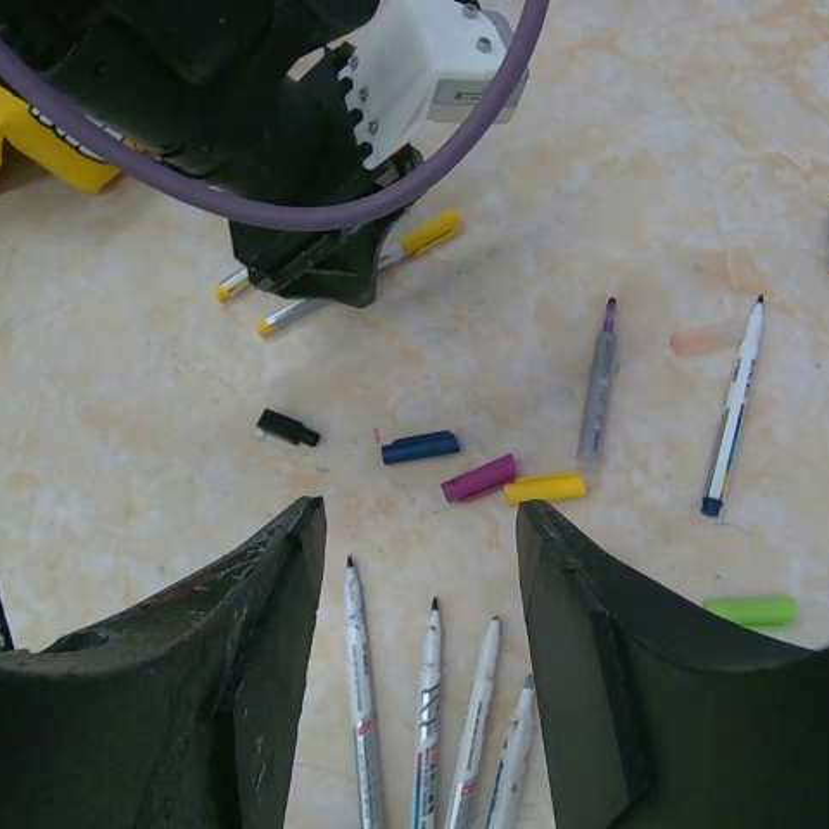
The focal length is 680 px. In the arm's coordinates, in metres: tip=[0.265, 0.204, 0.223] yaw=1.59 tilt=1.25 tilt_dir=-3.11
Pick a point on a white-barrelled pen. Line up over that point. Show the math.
White-barrelled pen: at (361, 698)
Where the gripper would land: (450, 613)
Gap right in the image ≈ -0.043 m
Gap up in the image ≈ -0.040 m
Image right, in the arm's axes = (cos(yaw), sin(yaw)) = (cos(1.59), sin(1.59)) = (-0.019, 1.000)
Image up, in the arm's axes = (-sin(yaw), cos(yaw)) = (-1.000, -0.019)
Move = gap right * image right + gap up * image up = -0.043 * (-0.019, 1.000) + (-0.040) * (-1.000, -0.019) = (0.041, -0.042) m
Target = tip + move = (0.265, 0.204) + (0.041, -0.042) = (0.306, 0.162) m
Length of the move = sqrt(0.041^2 + (-0.042)^2) = 0.059 m
Lined up to begin with (within 0.02 m)? 0.059 >= 0.02, so no
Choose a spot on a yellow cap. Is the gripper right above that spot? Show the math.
Yellow cap: at (437, 228)
Where the gripper would land: (450, 613)
Gap right in the image ≈ -0.006 m
Gap up in the image ≈ 0.227 m
Image right, in the arm's axes = (cos(yaw), sin(yaw)) = (cos(1.59), sin(1.59)) = (-0.019, 1.000)
Image up, in the arm's axes = (-sin(yaw), cos(yaw)) = (-1.000, -0.019)
Move = gap right * image right + gap up * image up = -0.006 * (-0.019, 1.000) + 0.227 * (-1.000, -0.019) = (-0.227, -0.010) m
Target = tip + move = (0.265, 0.204) + (-0.227, -0.010) = (0.038, 0.194) m
Length of the move = sqrt((-0.227)^2 + (-0.010)^2) = 0.227 m
Lined up (within 0.02 m)? 0.227 >= 0.02, so no
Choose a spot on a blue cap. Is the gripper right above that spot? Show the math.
Blue cap: at (434, 444)
Where the gripper would land: (450, 613)
Gap right in the image ≈ -0.007 m
Gap up in the image ≈ 0.087 m
Image right, in the arm's axes = (cos(yaw), sin(yaw)) = (cos(1.59), sin(1.59)) = (-0.019, 1.000)
Image up, in the arm's axes = (-sin(yaw), cos(yaw)) = (-1.000, -0.019)
Move = gap right * image right + gap up * image up = -0.007 * (-0.019, 1.000) + 0.087 * (-1.000, -0.019) = (-0.087, -0.009) m
Target = tip + move = (0.265, 0.204) + (-0.087, -0.009) = (0.178, 0.195) m
Length of the move = sqrt((-0.087)^2 + (-0.009)^2) = 0.087 m
Lined up (within 0.02 m)? 0.087 >= 0.02, so no
